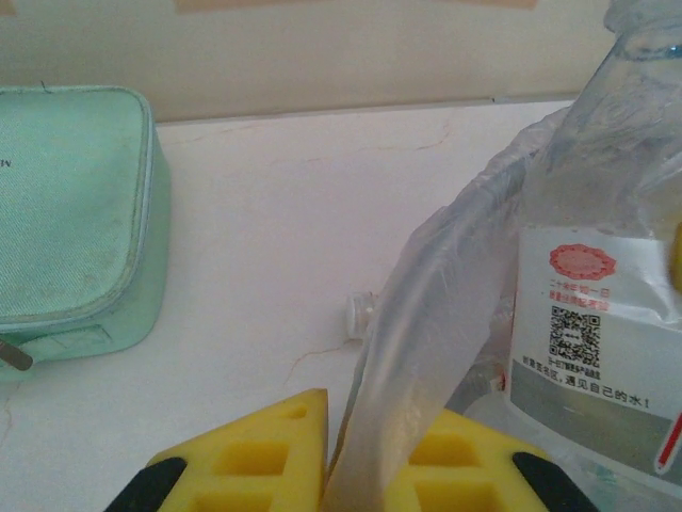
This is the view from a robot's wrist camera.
measured fingertip distance to the liner at (421, 320) (centimetres)	3.1
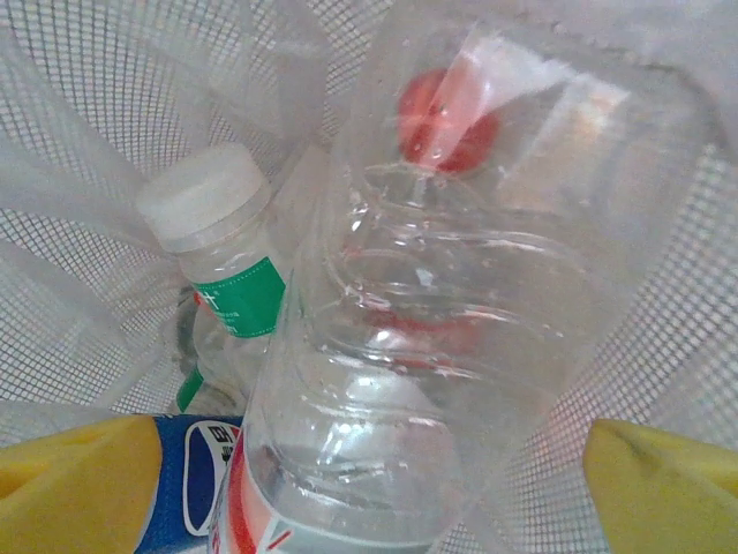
measured fingertip distance to the blue label at (196, 479) (centimetres)	11.5
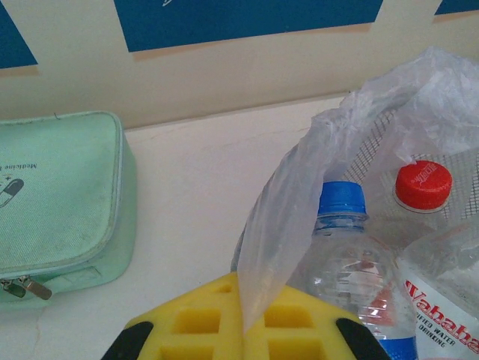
measured fingertip distance to the red cap at (423, 184) (centimetres)	12.9
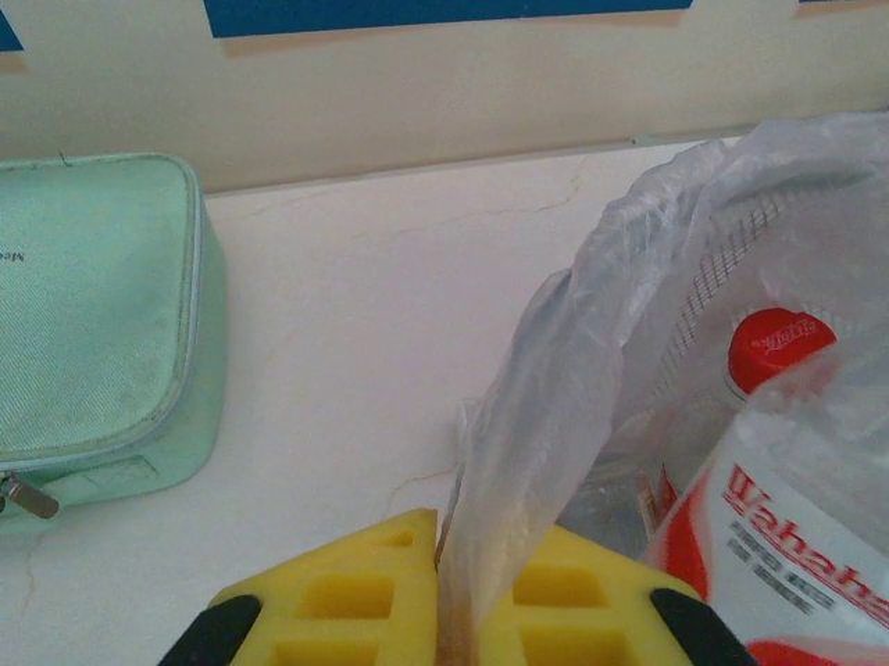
measured fingertip distance to the mint-green zip pouch at (85, 319) (centimetres)	30.7
